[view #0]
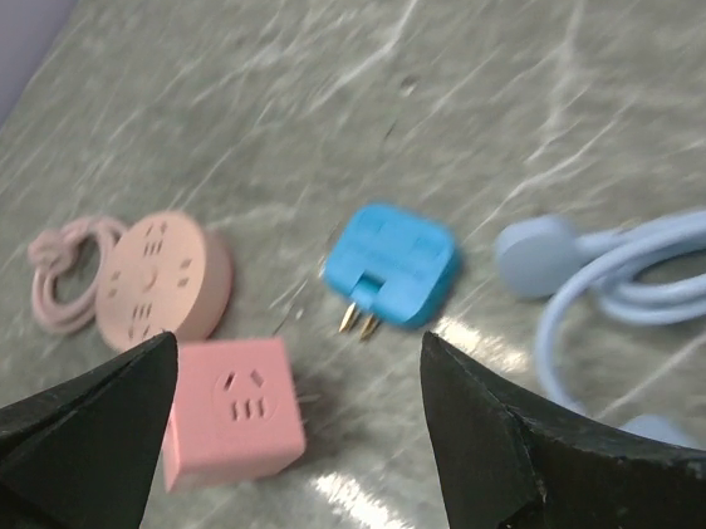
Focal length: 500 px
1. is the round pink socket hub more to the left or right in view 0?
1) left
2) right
1) left
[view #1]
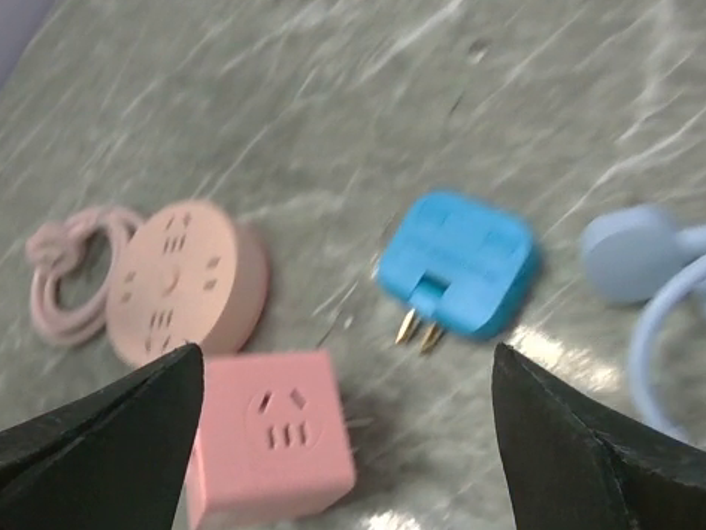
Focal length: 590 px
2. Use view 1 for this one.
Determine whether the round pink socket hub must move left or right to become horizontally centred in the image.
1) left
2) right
2) right
